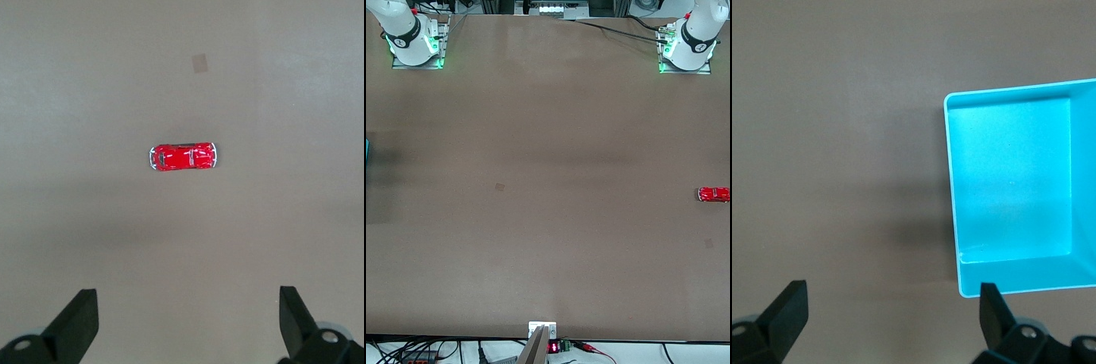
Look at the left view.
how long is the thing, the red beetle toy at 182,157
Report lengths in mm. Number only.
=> 119
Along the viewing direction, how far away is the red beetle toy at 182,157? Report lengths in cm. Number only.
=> 52.6
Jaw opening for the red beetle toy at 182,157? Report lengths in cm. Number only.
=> 4.1
